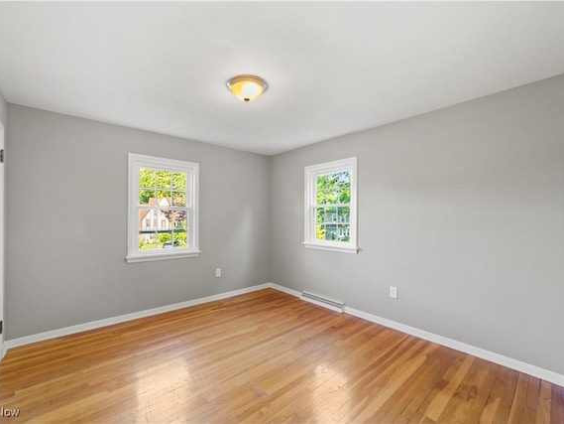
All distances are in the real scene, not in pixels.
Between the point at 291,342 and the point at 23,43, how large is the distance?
3291 millimetres

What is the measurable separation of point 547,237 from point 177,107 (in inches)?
142

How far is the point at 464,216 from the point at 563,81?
4.24 feet

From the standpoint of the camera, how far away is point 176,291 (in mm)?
3878

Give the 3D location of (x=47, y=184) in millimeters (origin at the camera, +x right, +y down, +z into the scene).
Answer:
(-2551, -301, 2944)

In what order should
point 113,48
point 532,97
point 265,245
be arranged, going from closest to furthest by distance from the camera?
point 113,48 < point 532,97 < point 265,245

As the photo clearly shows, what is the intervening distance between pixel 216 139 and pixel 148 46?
7.19 ft

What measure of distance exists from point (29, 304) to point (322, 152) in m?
3.98

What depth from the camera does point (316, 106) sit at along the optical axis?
2848 millimetres

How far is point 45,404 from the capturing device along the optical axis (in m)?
1.91

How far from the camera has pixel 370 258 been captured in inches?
138

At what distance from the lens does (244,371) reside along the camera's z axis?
91.4 inches

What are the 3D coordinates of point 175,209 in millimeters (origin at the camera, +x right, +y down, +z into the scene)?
(-1537, -43, 3933)

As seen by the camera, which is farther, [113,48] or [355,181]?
[355,181]

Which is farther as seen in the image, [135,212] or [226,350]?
[135,212]

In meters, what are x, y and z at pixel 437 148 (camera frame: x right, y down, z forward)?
(1.67, -0.68, 2.92)

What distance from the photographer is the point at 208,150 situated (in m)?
4.26

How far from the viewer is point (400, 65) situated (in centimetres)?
208

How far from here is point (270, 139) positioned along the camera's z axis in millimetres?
4023

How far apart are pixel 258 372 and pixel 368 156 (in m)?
2.77

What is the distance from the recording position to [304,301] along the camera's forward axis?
4.23 meters

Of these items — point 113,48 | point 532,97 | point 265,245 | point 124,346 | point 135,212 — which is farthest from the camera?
point 265,245

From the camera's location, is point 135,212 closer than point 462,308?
No
